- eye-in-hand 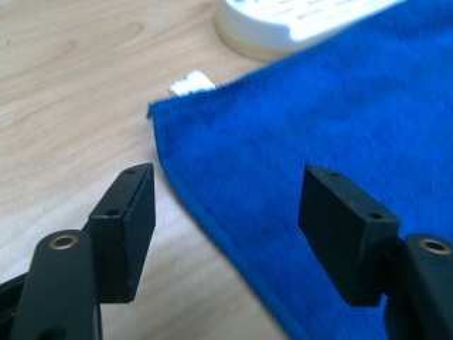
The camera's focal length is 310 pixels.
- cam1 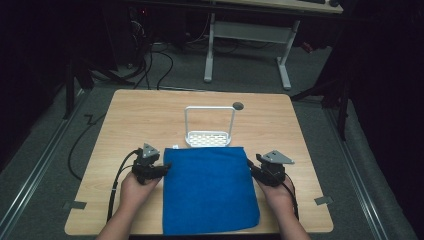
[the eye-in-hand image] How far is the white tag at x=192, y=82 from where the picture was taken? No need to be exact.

16 cm.

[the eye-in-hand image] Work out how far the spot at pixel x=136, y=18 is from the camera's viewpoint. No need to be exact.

19 cm.

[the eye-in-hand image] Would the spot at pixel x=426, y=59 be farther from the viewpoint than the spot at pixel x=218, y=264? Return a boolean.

True

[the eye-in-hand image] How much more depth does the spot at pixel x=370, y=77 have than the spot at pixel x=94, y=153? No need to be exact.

4 cm.

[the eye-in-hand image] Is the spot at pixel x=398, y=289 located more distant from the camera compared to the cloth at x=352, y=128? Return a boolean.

False

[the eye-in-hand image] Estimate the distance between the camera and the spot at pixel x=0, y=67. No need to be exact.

16 cm.

